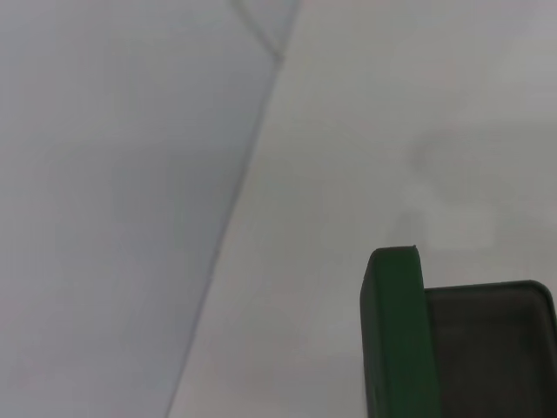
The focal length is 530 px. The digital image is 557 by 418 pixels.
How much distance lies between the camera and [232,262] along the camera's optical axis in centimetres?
45.0

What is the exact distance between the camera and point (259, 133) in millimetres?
490

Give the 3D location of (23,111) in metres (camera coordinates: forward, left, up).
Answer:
(0.313, 0.145, 0.059)

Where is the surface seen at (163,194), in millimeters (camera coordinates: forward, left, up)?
(404, 83, 13)

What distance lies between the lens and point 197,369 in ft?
1.439

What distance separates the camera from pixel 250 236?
45.0cm

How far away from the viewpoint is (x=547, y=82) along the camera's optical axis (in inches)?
14.55

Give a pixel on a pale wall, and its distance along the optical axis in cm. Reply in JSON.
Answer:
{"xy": [114, 218], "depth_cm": 37.0}

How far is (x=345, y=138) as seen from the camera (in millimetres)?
439

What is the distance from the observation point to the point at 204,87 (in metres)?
0.432

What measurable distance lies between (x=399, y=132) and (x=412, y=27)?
0.331ft

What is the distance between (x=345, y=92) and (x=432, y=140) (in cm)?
9.7

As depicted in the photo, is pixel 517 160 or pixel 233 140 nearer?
pixel 517 160

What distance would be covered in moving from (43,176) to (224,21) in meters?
0.207

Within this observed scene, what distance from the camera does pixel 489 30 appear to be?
1.345ft

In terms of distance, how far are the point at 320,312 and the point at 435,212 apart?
0.110m

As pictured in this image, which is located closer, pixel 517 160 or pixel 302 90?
pixel 517 160
